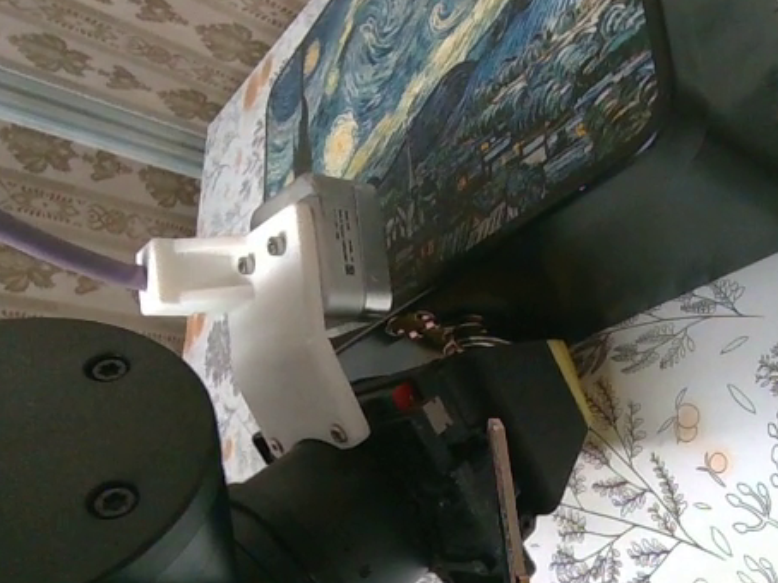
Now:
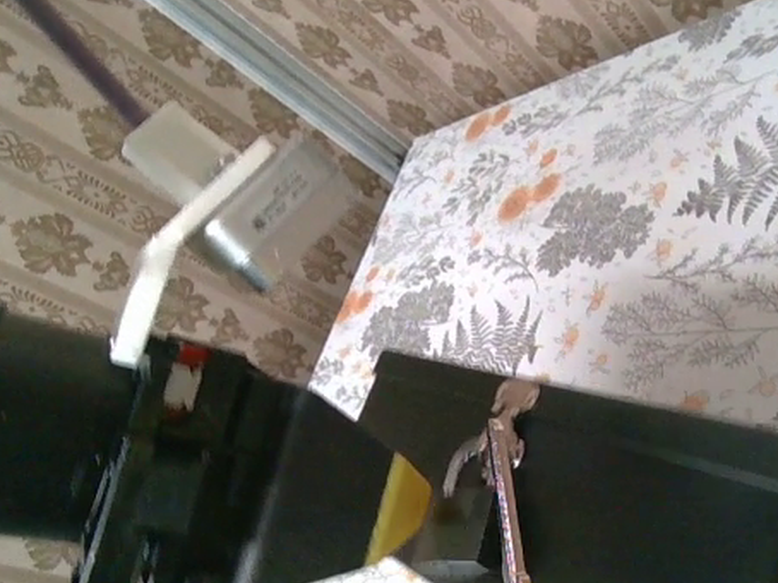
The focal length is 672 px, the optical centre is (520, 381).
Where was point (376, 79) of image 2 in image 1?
[132, 74]
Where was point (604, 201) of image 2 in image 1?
hidden
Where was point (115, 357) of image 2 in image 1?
moved
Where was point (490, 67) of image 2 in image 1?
[235, 19]
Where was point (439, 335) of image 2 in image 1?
hidden
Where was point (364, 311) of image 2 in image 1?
[201, 334]
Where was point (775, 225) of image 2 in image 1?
hidden
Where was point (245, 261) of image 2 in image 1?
moved
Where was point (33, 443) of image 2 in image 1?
moved
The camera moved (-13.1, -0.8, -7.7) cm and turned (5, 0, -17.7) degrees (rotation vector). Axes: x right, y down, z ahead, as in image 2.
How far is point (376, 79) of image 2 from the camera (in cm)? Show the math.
Same point in image 1: (132, 74)
Lens distortion: small
With the camera's turn undone = (132, 74) rotated by (-5, 0, 17.7) degrees = (246, 44)
Parallax in x = 246 − 376 = -130 px
Pixels from centre = 246 − 520 = -274 px
Depth = (focal length × move right − pixels from centre × move ahead) / parallax = (672 × (-13.1) − (-274) × (-7.7)) / (-130) = (-8803.2 − 2109.8) / (-130) = -10913 / (-130) = 83.9 cm
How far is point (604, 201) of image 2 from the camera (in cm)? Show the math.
Same point in image 1: hidden, so can't triangulate
Depth by eye ≈ 56.2 cm
